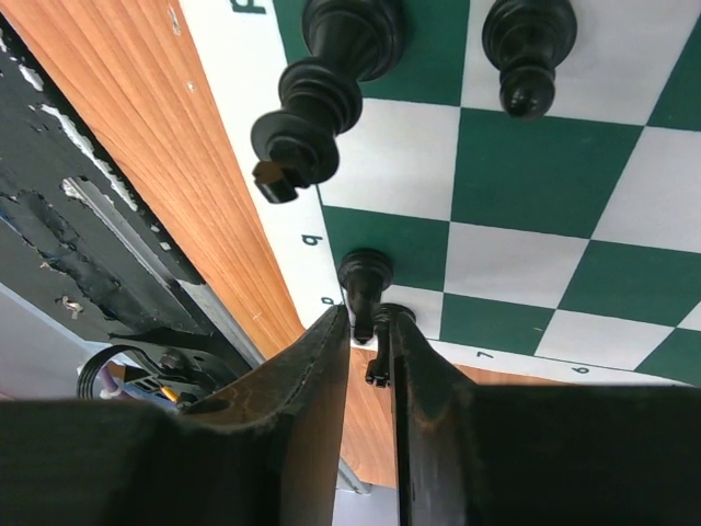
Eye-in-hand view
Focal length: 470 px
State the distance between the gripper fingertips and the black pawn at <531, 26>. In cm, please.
The straight-line distance between the gripper tips and the black pawn at <531, 26> is 9.7 cm.
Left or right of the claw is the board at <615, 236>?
With the gripper as reference, the board at <615, 236> sits to the right.
